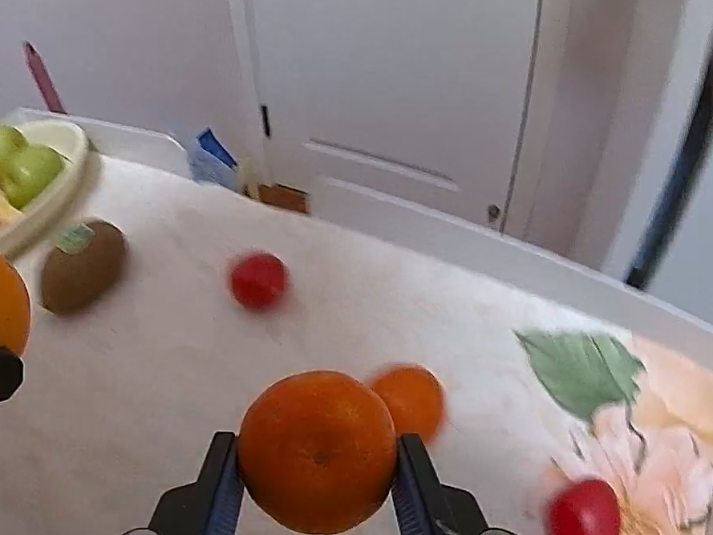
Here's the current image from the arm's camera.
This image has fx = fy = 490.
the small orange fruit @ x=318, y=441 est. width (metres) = 0.04
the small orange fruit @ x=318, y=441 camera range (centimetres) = 10
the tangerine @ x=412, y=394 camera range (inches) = 7
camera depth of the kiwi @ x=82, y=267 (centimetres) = 25
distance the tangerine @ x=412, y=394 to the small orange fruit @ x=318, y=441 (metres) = 0.09
